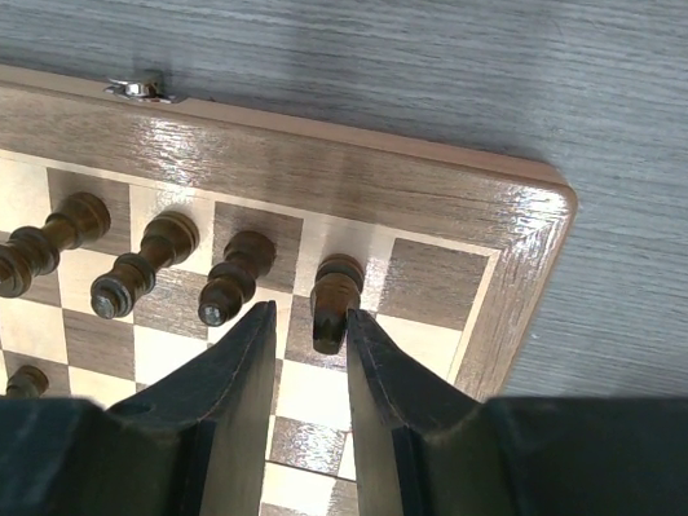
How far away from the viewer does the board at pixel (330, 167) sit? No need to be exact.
Approx. 158 mm
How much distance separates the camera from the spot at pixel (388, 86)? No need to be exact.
Approx. 168 mm
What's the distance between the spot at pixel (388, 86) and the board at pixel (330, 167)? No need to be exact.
Approx. 36 mm
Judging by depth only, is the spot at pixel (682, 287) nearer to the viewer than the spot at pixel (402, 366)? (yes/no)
No
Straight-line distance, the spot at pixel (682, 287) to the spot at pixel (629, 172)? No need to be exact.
Approx. 51 mm
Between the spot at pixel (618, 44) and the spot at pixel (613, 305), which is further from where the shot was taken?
The spot at pixel (613, 305)
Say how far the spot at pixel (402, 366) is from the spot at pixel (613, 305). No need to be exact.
Approx. 135 mm
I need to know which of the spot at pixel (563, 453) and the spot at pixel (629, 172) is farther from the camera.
The spot at pixel (629, 172)
